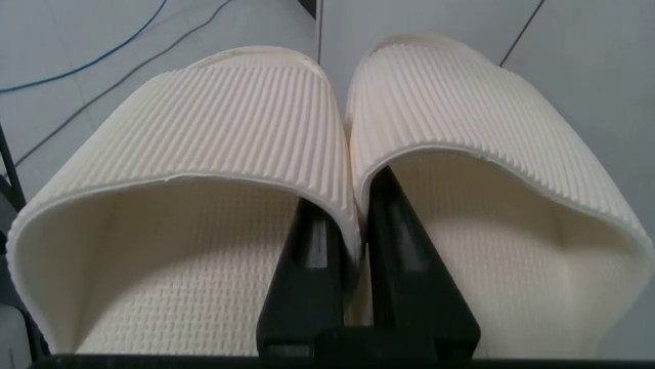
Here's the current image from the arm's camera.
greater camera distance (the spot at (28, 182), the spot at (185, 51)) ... the spot at (185, 51)
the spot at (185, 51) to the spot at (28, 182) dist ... 22 inches
